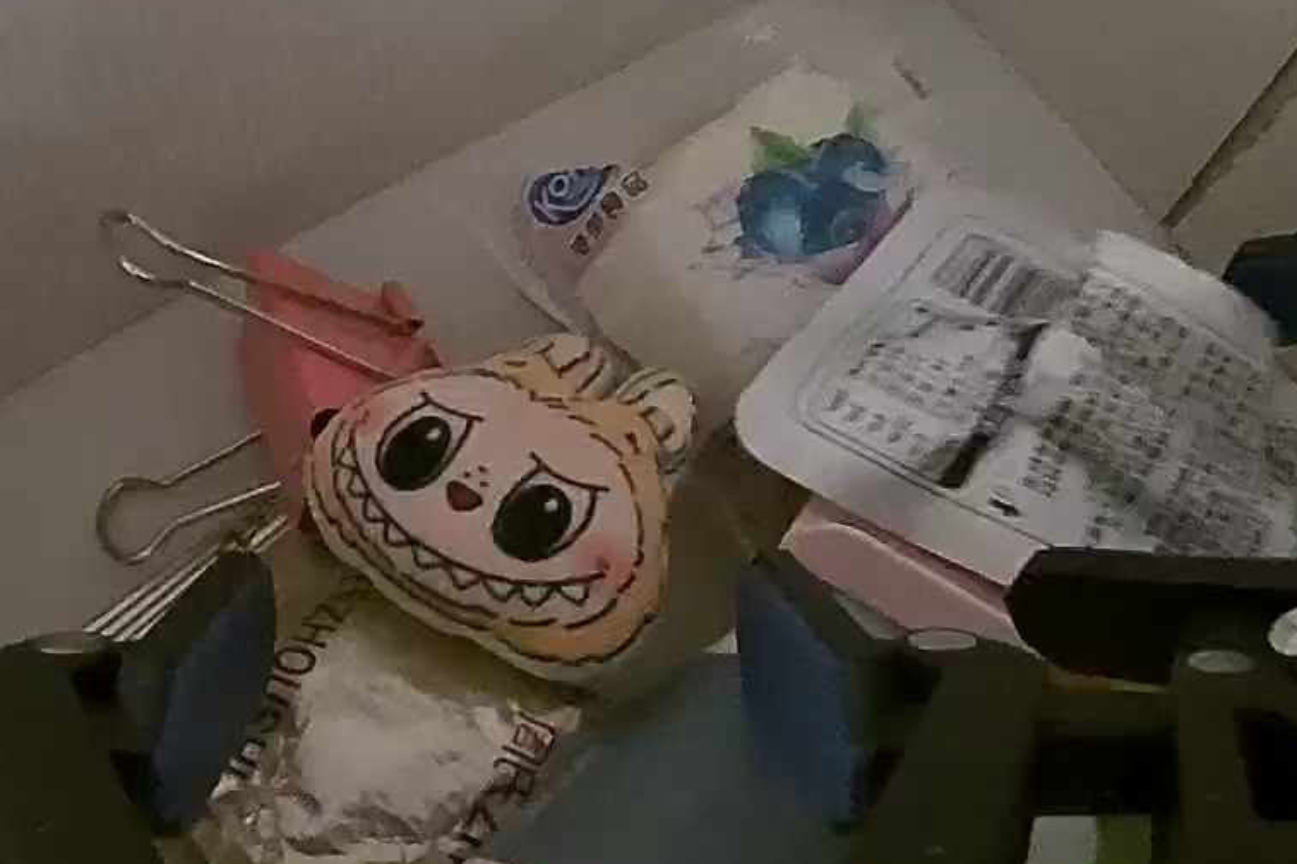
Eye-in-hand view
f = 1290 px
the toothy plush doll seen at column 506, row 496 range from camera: 16.2 centimetres.
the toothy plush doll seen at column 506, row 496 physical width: 4.9 centimetres.
